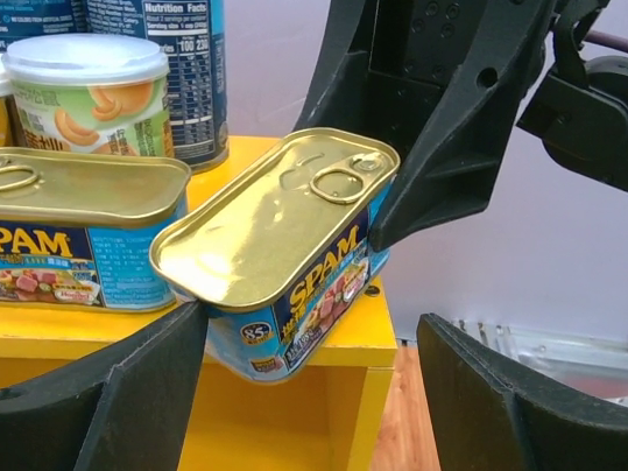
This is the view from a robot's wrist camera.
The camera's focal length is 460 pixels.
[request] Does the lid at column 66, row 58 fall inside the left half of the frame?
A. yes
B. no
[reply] A. yes
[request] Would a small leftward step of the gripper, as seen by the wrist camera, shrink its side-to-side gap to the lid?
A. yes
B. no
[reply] A. yes
